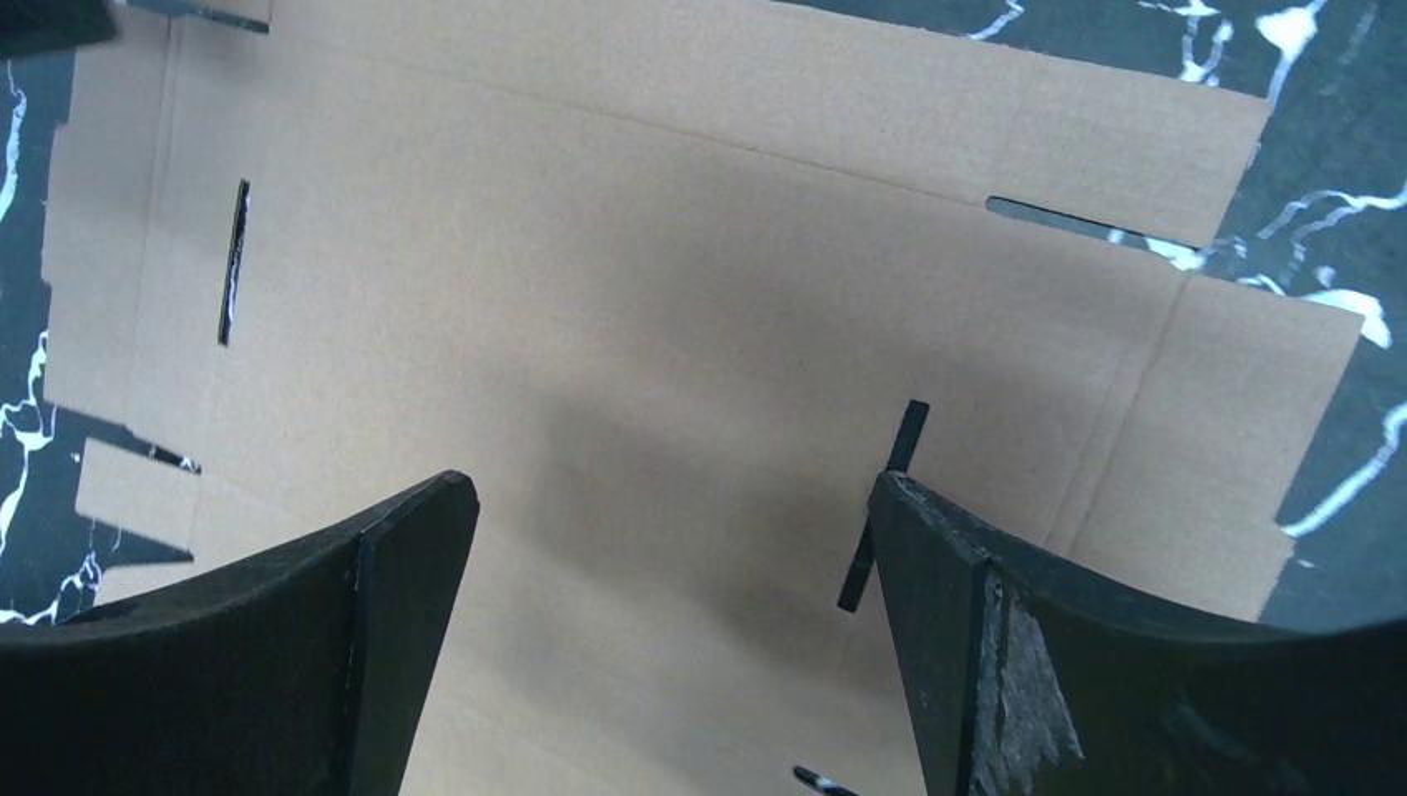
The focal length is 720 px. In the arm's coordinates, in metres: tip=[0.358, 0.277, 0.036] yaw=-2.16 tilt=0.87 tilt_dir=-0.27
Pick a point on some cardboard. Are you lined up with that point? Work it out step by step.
Cardboard: pixel (632, 252)
Going straight down, the gripper lands at: (700, 475)
Gap right in the image ~ -0.016 m
Gap up in the image ~ 0.052 m
Image right, in the arm's axes = (cos(yaw), sin(yaw)) = (cos(-2.16), sin(-2.16)) = (-0.556, -0.831)
Image up, in the arm's axes = (-sin(yaw), cos(yaw)) = (0.831, -0.556)
Move = gap right * image right + gap up * image up = -0.016 * (-0.556, -0.831) + 0.052 * (0.831, -0.556) = (0.052, -0.016) m
New position = tip + move = (0.358, 0.277) + (0.052, -0.016) = (0.410, 0.261) m
Distance to move = sqrt(0.052**2 + (-0.016)**2) = 0.054 m
Lined up (within 0.02 m)? 0.054 >= 0.02, so no
